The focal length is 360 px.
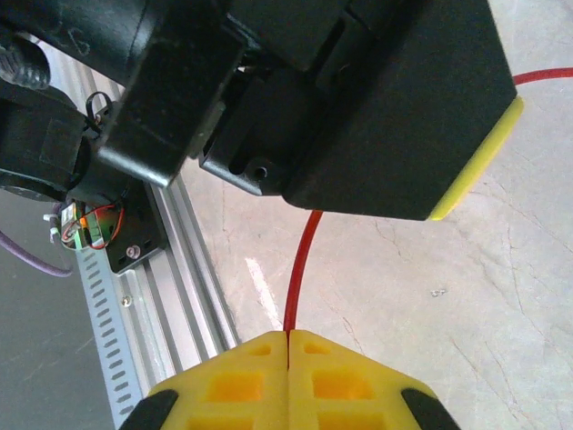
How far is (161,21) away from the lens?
2.31 inches

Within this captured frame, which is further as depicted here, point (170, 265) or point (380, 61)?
point (170, 265)

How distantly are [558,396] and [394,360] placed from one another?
10.0cm

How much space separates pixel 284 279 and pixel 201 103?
0.25m

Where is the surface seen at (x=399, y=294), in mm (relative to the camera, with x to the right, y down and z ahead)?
(86, 60, 271)

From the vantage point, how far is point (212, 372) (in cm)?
7.1

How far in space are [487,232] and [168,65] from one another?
261 mm

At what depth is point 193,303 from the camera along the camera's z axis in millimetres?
331

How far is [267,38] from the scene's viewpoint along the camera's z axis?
0.205 feet

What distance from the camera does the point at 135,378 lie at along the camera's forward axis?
0.34 meters

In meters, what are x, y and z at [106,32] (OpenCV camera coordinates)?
(-0.033, -0.033, 0.064)

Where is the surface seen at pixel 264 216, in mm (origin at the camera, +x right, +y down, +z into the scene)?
(-20, 2, 325)

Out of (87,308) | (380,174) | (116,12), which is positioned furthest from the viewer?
(87,308)

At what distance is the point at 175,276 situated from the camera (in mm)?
345

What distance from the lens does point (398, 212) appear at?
88mm

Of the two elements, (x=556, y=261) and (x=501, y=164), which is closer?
(x=556, y=261)

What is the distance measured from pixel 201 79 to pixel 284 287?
0.26 metres

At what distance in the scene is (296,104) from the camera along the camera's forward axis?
0.264 feet

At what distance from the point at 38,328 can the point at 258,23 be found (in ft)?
1.50

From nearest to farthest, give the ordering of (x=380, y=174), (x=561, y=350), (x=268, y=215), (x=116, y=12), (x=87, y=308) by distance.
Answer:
(x=116, y=12) → (x=380, y=174) → (x=561, y=350) → (x=268, y=215) → (x=87, y=308)

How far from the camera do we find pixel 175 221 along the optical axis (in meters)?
0.36

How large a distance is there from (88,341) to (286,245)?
0.799 feet
